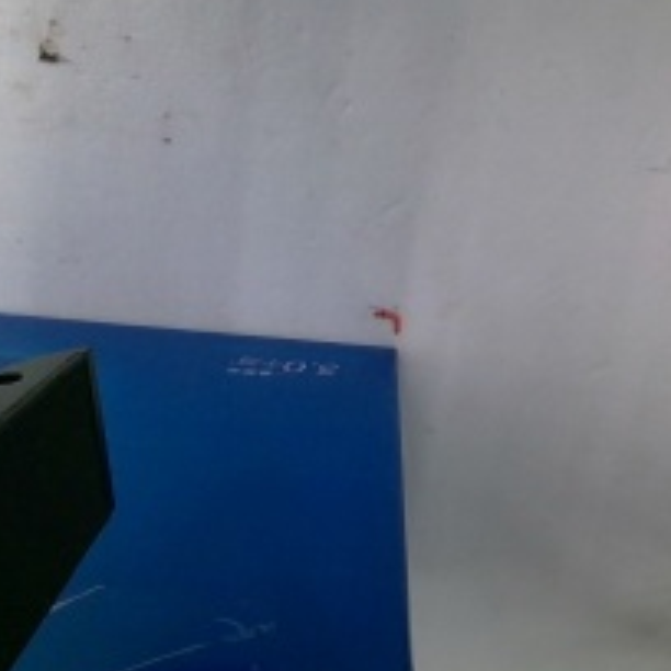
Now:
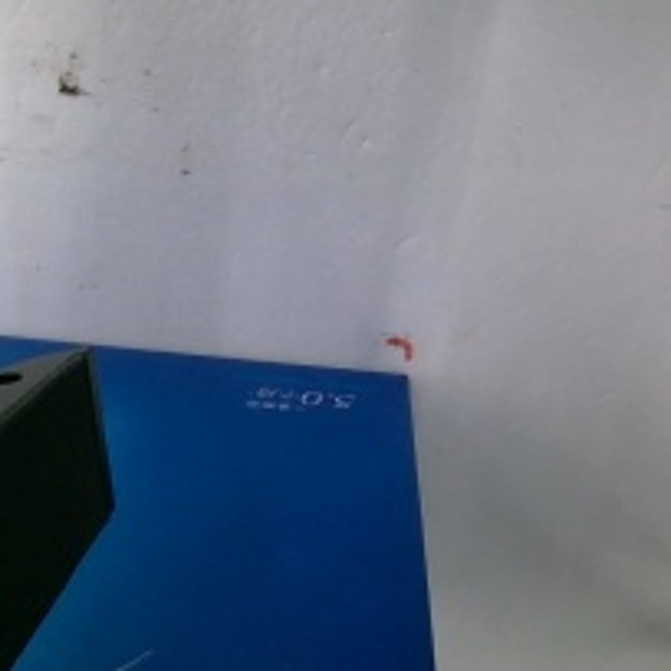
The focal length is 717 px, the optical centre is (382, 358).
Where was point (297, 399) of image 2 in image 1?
[280, 367]
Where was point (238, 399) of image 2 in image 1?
[218, 368]
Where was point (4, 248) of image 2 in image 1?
out of view
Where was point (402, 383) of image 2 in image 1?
[391, 357]
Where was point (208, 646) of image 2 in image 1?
[164, 585]
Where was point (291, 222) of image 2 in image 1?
[274, 191]
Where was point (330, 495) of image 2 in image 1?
[307, 451]
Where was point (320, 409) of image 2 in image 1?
[304, 378]
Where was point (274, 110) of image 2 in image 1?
[256, 75]
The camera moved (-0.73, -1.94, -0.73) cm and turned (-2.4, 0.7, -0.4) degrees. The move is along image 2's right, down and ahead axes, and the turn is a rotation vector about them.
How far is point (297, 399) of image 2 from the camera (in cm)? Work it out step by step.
In image 1: (280, 367)
Lens distortion: small
With the camera's turn undone = (280, 367) rotated by (2.4, -0.7, 0.4) degrees = (271, 336)
Disparity in y = 336 - 399 = -63 px
Pixels from centre = 336 - 358 = -22 px
Depth = (focal length * move down - pixels from centre * move ahead) / disparity = (717 * (-1.94) - (-22) * (-0.73)) / (-63) = (-1390.98 - 16.06) / (-63) = -1407.04 / (-63) = 22.3 cm
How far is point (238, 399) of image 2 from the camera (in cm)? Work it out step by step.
In image 1: (218, 368)
Lens distortion: small
With the camera's turn undone = (218, 368) rotated by (2.4, -0.7, 0.4) degrees = (209, 337)
Disparity in y = 337 - 399 = -62 px
Pixels from centre = 337 - 358 = -21 px
Depth = (focal length * move down - pixels from centre * move ahead) / disparity = (717 * (-1.94) - (-21) * (-0.73)) / (-62) = (-1390.98 - 15.33) / (-62) = -1406.31 / (-62) = 22.7 cm
